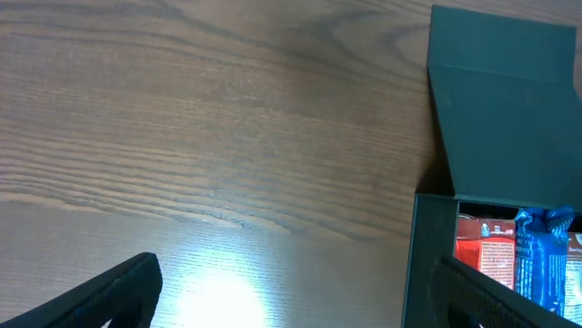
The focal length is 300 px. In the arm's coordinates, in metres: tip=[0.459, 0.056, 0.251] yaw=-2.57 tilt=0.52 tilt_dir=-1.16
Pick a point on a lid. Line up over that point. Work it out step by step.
Lid: at (507, 103)
Spot straight below the gripper: (272, 205)
Error right in the image ≈ 0.284 m
Error up in the image ≈ 0.125 m
Image right, in the arm's axes = (cos(yaw), sin(yaw)) = (cos(-2.57), sin(-2.57)) = (-0.841, -0.541)
Image up, in the arm's axes = (-sin(yaw), cos(yaw)) = (0.541, -0.841)
Move = error right × image right + error up × image up = 0.284 × (-0.841, -0.541) + 0.125 × (0.541, -0.841) = (-0.171, -0.259) m
New position = tip + move = (0.459, 0.056) + (-0.171, -0.259) = (0.288, -0.203) m
Distance to move = √((-0.171)² + (-0.259)²) = 0.310 m
Already lined up (within 0.02 m)? 0.310 ≥ 0.02, so no
